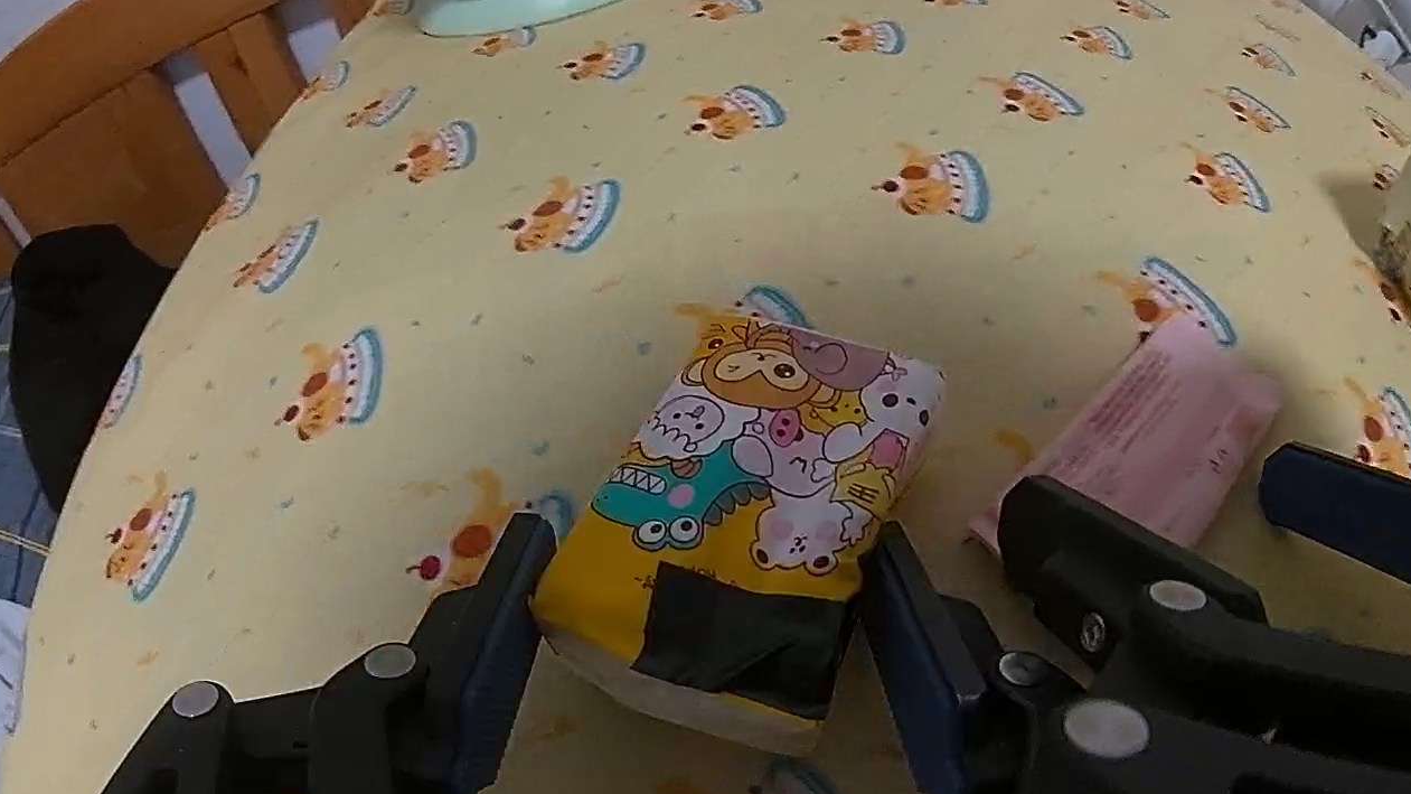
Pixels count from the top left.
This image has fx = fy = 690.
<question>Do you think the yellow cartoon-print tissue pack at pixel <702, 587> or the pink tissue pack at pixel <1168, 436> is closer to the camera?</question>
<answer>The yellow cartoon-print tissue pack is nearer the lens.</answer>
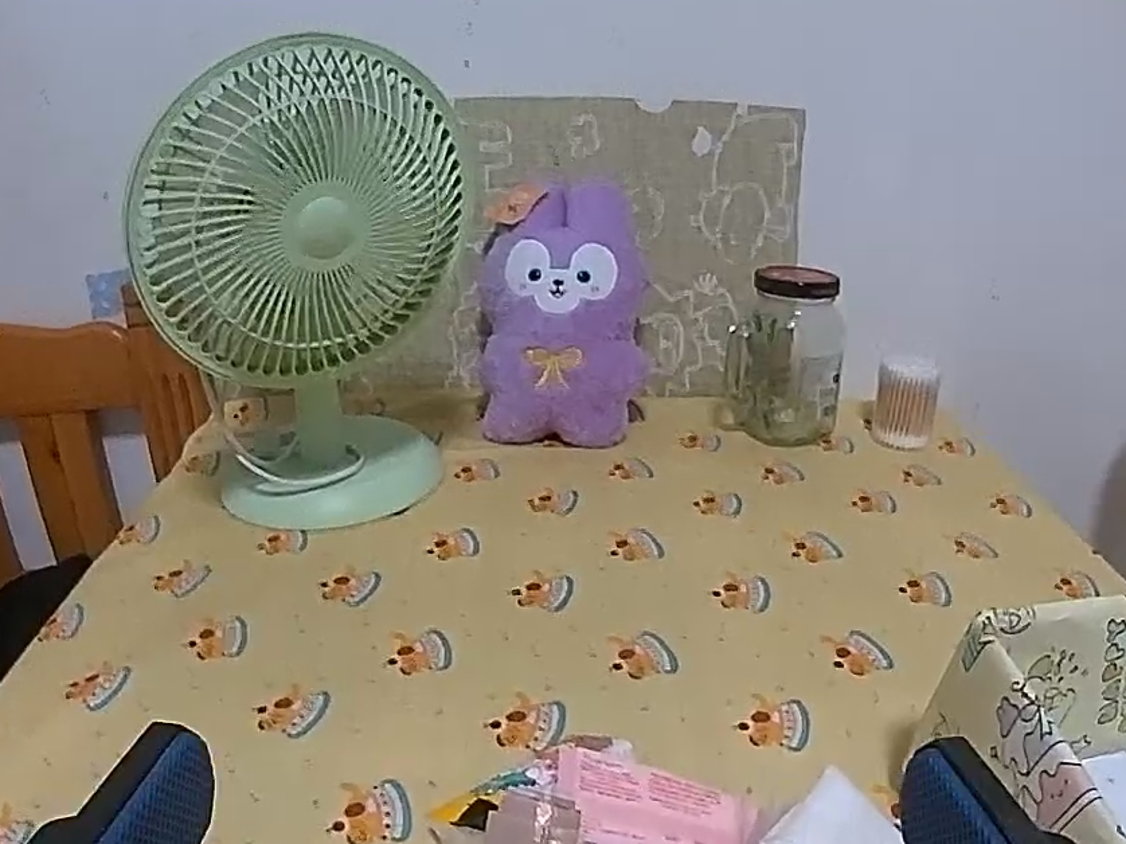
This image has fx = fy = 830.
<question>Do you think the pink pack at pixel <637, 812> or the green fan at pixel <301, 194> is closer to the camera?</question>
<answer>The pink pack is nearer the lens.</answer>
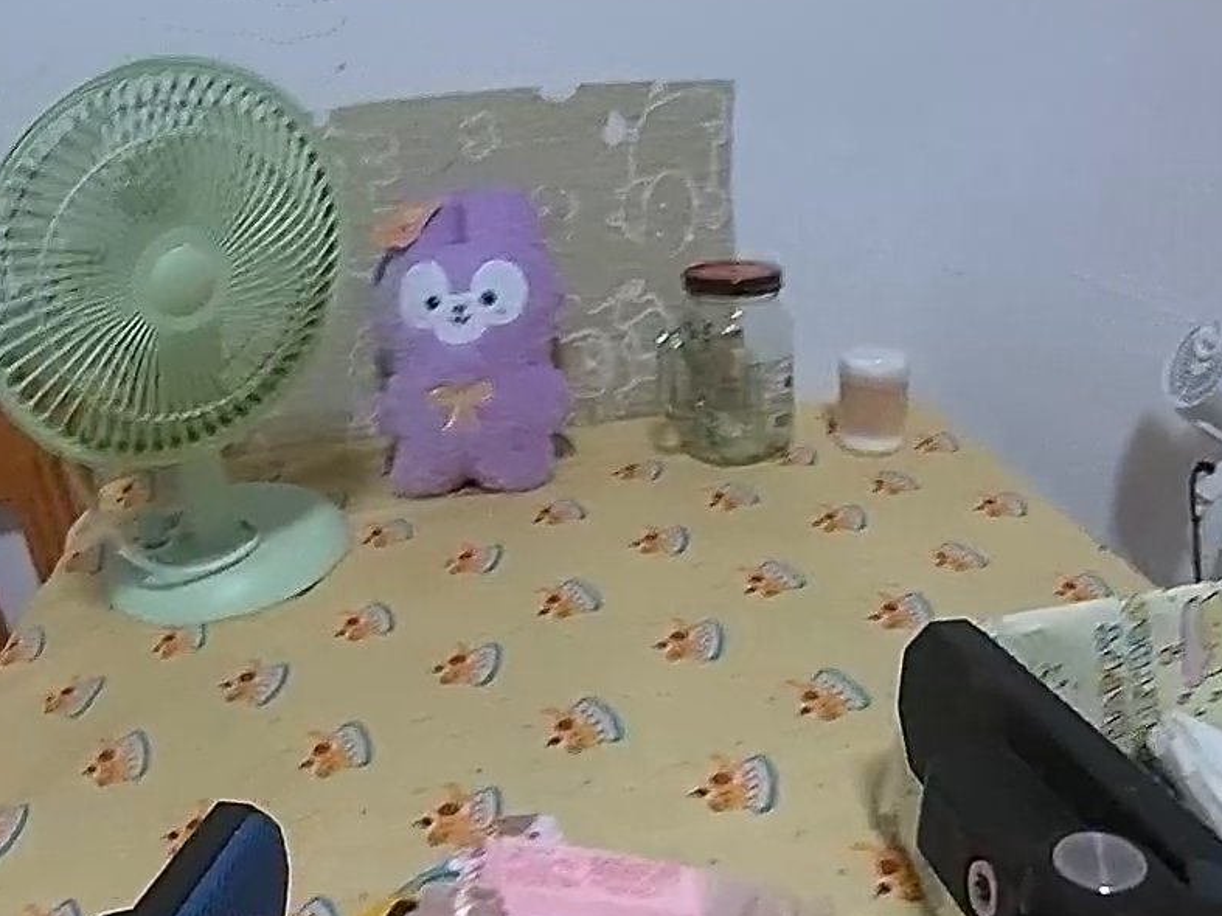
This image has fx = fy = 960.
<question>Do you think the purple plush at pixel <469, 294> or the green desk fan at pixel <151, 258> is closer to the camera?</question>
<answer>The green desk fan is nearer the lens.</answer>
